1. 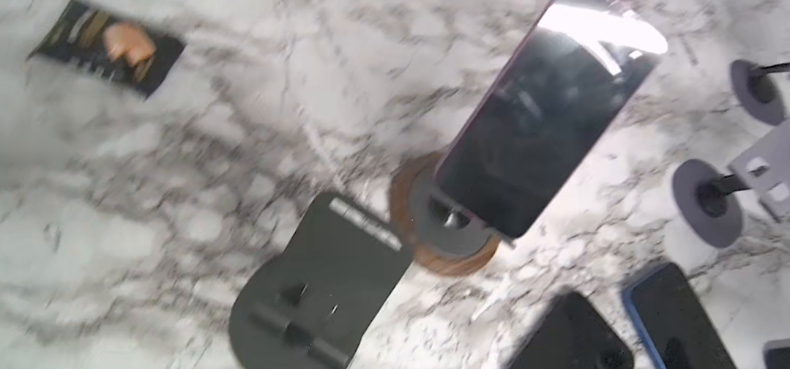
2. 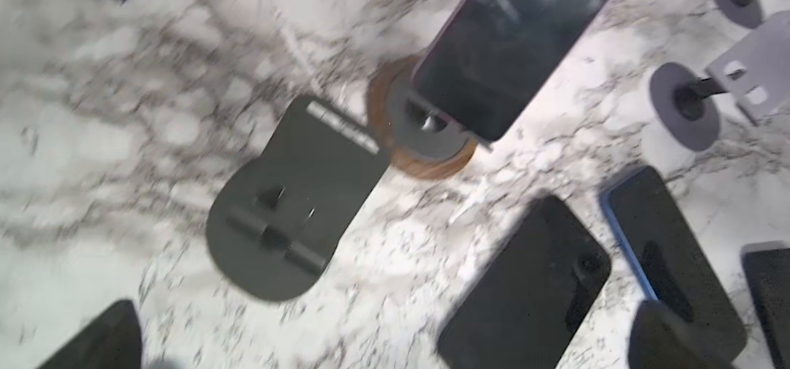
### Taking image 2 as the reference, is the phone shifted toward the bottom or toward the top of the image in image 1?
toward the bottom

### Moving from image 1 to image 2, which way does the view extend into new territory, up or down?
down

